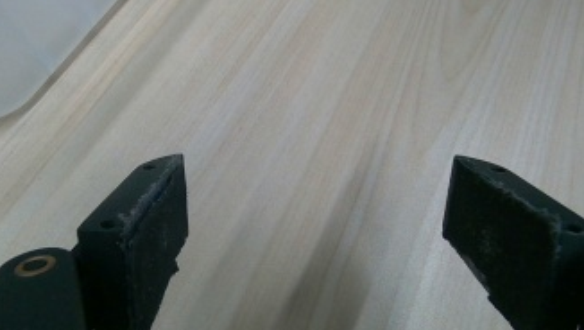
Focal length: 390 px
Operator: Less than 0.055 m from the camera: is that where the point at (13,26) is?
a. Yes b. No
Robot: b
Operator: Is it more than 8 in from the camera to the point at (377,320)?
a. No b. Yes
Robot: a
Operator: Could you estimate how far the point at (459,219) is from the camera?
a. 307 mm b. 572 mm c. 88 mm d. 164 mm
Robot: c
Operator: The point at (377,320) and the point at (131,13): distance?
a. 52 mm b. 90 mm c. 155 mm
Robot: c
